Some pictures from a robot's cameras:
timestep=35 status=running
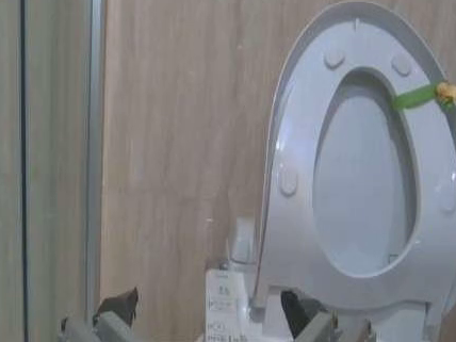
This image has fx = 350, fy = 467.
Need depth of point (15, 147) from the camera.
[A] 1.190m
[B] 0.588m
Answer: B
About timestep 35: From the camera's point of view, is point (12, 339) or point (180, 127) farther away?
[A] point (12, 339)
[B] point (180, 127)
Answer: B
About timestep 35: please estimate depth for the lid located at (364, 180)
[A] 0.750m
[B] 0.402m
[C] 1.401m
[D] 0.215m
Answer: A
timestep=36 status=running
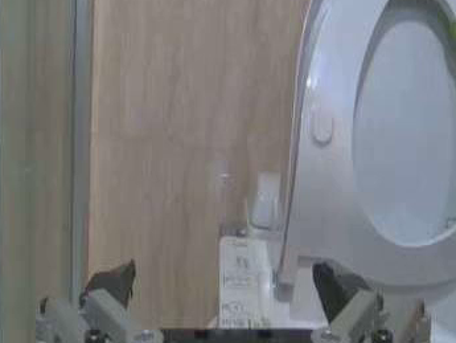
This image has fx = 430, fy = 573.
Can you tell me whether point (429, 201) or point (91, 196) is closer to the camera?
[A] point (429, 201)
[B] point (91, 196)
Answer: A
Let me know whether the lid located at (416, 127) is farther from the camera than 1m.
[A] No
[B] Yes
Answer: A
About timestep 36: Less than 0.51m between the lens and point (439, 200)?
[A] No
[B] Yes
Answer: A
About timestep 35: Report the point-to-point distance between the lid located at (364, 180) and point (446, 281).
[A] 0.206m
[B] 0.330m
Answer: A
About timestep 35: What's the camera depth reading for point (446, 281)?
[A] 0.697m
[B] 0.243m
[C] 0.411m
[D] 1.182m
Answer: A
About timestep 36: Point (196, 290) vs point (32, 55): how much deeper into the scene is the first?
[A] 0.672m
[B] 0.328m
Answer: B
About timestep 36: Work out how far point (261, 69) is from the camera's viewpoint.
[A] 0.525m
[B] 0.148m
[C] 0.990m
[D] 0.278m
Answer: C
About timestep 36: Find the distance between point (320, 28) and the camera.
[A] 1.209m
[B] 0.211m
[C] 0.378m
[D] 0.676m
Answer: D
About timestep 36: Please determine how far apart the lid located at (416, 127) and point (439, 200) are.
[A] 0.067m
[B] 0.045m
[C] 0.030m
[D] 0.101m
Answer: D
